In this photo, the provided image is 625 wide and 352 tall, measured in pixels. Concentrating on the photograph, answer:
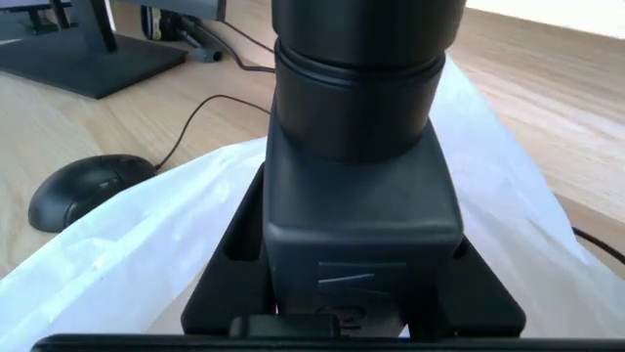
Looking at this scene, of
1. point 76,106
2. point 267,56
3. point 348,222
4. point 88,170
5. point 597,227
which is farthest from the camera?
point 267,56

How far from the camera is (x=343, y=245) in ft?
0.201

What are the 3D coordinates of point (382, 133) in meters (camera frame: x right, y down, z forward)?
(0.014, -0.009, 0.064)

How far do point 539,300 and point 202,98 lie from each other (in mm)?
357

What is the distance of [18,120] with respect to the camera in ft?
0.960

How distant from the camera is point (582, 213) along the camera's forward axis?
0.886 ft

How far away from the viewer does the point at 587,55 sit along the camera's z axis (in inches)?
9.19

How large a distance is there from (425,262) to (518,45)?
27.0 centimetres

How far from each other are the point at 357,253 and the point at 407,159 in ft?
0.077

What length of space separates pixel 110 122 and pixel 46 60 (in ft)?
0.554

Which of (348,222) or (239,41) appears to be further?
(239,41)

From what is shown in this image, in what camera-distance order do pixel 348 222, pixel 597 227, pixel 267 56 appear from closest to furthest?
pixel 348 222, pixel 597 227, pixel 267 56

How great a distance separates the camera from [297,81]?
0.199 ft

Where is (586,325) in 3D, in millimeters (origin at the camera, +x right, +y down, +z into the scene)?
(168, 91, 198)

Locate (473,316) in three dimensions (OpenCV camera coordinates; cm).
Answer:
(3.4, 3.0, 6.8)

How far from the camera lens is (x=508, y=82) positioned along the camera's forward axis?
27.6 centimetres

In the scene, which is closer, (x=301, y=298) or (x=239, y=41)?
(x=301, y=298)

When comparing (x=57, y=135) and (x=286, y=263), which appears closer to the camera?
(x=286, y=263)

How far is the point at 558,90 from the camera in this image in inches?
10.02

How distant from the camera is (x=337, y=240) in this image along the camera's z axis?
6.1 centimetres

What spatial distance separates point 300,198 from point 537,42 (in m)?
0.278

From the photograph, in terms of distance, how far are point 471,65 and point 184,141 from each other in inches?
10.65

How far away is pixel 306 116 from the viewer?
6.5cm
